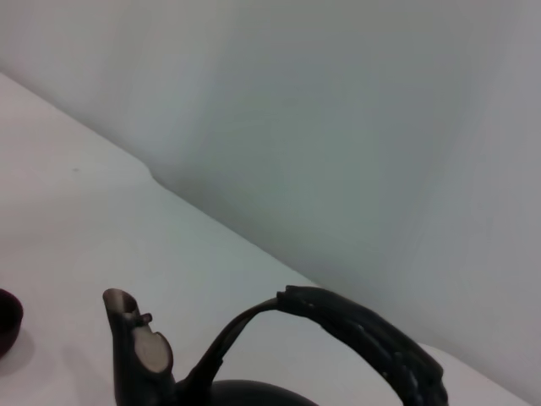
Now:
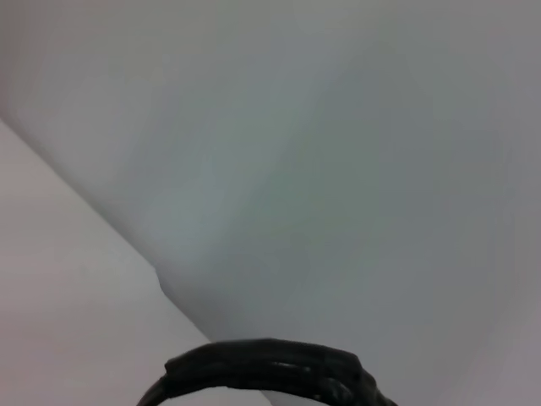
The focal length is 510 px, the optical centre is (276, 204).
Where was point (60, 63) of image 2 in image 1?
out of view
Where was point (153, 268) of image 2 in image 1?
[144, 164]
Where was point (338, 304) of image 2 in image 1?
[307, 153]
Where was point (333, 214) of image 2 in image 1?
[287, 70]
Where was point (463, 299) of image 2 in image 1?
[411, 116]
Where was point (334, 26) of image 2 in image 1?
out of view
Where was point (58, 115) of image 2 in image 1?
[29, 45]
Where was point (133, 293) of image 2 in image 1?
[125, 183]
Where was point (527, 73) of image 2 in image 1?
out of view
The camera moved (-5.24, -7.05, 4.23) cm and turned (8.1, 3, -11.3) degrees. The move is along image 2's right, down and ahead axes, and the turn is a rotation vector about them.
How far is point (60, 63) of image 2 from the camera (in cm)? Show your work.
Same point in image 1: out of view, so can't triangulate
Depth by eye ≈ 72.1 cm
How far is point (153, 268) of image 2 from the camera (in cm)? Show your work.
Same point in image 1: (144, 164)
Lens distortion: small
With the camera's turn undone = (144, 164) rotated by (-8.1, -3, 11.3) degrees = (119, 208)
Parallax in y = 208 - 268 = -60 px
Pixels from centre = 208 - 204 = 4 px
Depth = (focal length × move down - pixels from centre × move ahead) / parallax = (510 × (-7.05) - 4 × 4.23) / (-60) = (-3595.5 - 16.92) / (-60) = -3612.42 / (-60) = 60.2 cm
